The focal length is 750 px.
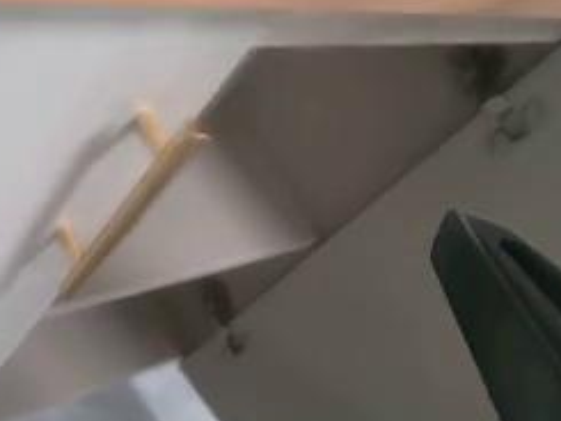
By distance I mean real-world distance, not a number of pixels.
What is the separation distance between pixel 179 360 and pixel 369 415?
27.4cm

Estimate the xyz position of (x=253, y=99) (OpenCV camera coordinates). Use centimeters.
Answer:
(-3.4, -12.0, 83.6)

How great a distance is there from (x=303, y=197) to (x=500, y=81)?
0.757ft

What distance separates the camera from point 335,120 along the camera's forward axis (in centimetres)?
77.3

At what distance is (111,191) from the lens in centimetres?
38.7

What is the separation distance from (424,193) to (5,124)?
1.624ft

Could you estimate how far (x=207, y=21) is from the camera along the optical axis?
0.304 metres

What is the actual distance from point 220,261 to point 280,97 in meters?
0.199

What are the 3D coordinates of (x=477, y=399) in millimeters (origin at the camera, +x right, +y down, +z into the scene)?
(178, 177, 739)

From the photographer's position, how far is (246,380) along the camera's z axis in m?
0.908

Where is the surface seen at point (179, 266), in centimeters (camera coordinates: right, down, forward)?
(-9.2, 5.1, 67.8)

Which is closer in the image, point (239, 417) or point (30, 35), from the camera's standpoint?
point (30, 35)

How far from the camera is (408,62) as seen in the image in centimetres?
71.5

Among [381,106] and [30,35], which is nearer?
[30,35]

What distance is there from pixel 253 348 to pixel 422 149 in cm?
31.6

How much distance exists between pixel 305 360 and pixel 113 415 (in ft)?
1.020

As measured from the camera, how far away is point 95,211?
15.78 inches

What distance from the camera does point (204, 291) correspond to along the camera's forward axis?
3.042 feet

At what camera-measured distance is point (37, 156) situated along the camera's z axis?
0.315 metres

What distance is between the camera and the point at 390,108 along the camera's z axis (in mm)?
732
